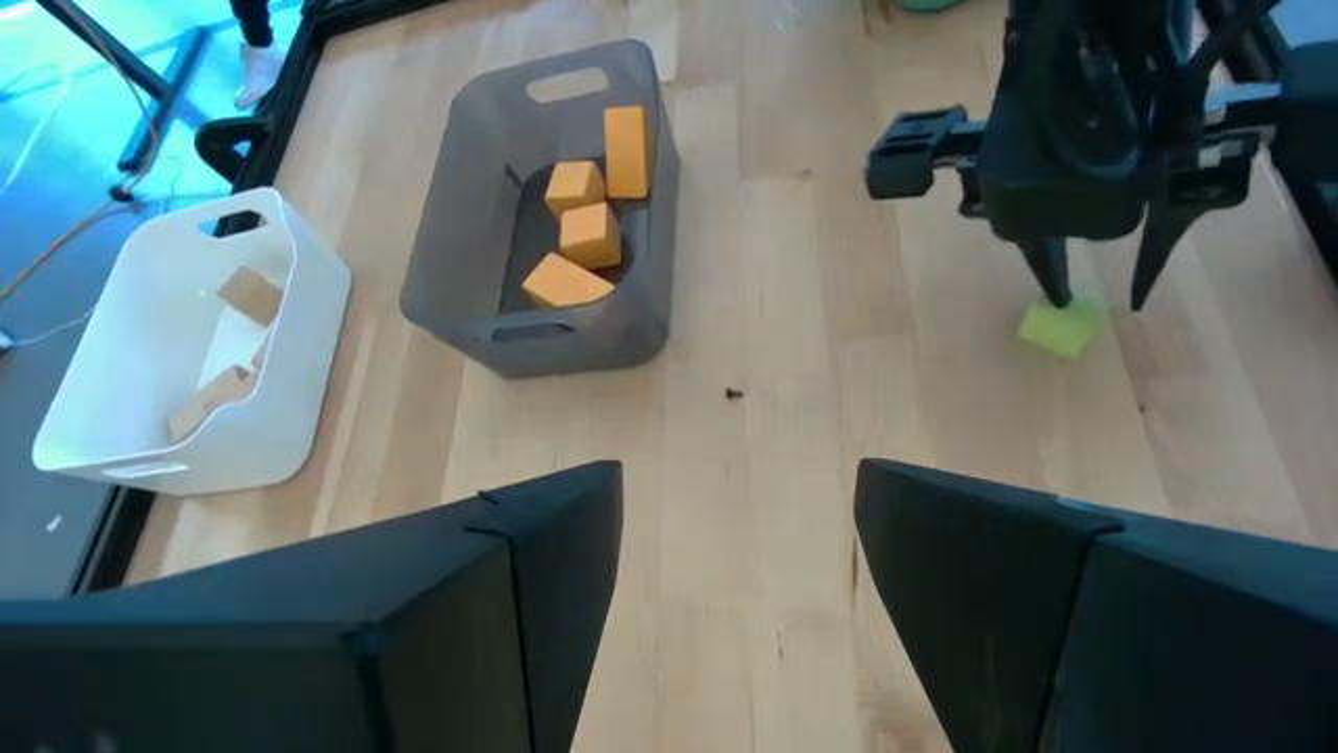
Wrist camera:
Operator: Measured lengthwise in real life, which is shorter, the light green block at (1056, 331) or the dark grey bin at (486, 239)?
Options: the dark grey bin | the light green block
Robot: the light green block
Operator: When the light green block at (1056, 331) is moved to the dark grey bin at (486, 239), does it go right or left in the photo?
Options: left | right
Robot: left
